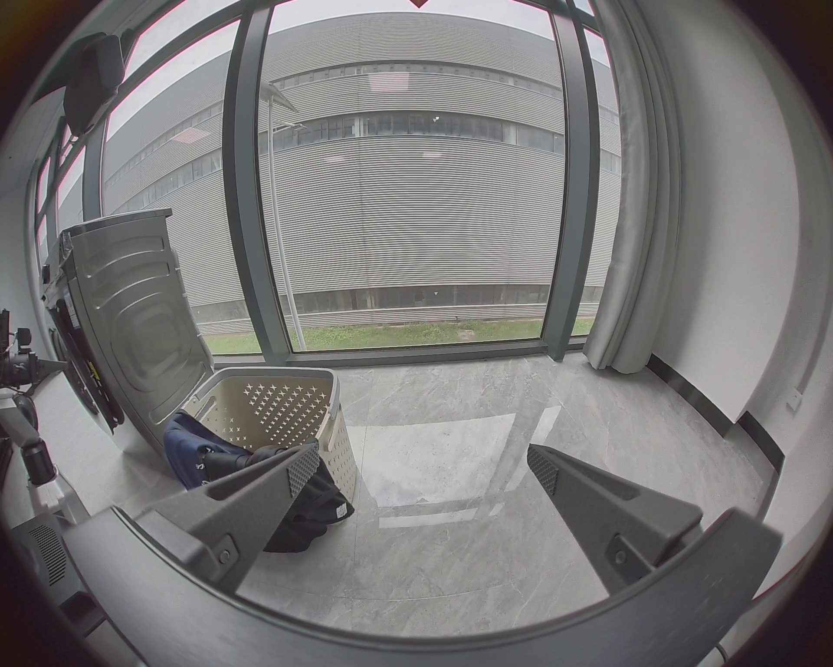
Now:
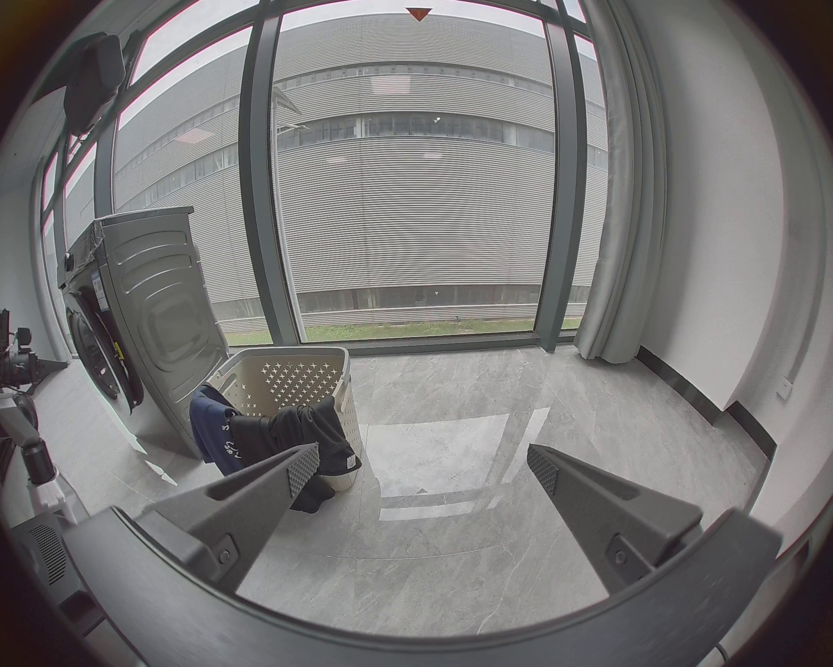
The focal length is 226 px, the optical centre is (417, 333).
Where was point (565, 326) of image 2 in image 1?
[575, 332]
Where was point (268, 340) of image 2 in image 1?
[257, 348]
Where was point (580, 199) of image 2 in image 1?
[593, 199]
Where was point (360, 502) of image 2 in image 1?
[355, 537]
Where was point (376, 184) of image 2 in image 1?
[372, 180]
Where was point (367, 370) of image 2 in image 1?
[363, 383]
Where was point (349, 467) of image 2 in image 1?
[339, 516]
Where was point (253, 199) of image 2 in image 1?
[237, 199]
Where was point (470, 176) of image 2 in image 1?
[474, 171]
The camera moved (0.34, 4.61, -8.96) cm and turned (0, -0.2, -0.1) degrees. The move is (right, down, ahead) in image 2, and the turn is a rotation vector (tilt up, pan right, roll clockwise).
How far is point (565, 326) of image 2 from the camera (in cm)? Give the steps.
Same point in image 1: (575, 332)
Lens distortion: too large to triangulate
Depth ≈ 126.5 cm
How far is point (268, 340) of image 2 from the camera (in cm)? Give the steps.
Same point in image 1: (257, 348)
Lens distortion: too large to triangulate
Depth ≈ 119.5 cm
